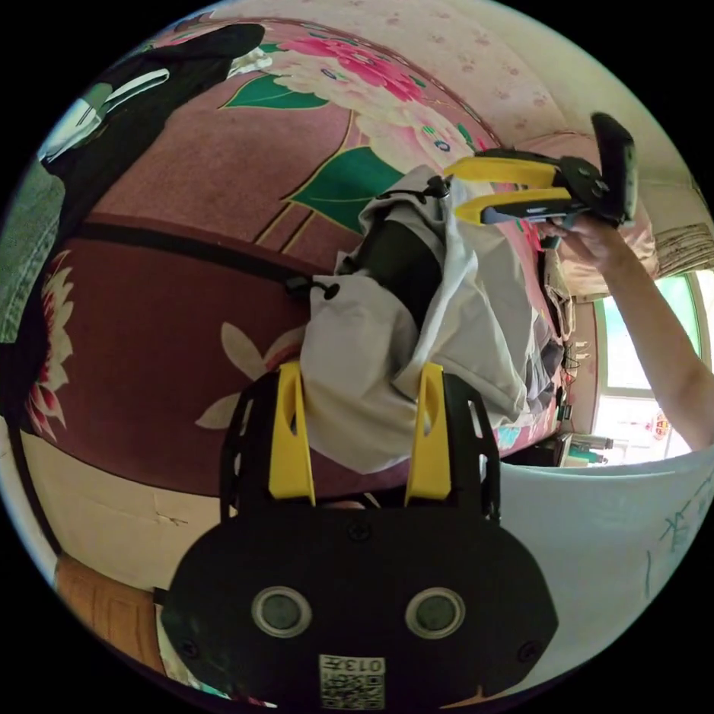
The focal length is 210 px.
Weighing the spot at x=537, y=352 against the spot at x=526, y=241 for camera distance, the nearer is the spot at x=537, y=352.
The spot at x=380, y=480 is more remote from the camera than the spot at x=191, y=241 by 10.1 cm.
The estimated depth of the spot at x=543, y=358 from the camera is 48.2 cm.
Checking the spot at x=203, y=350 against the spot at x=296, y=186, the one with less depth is the spot at x=203, y=350.
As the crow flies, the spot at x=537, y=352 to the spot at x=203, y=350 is 63.1 cm.
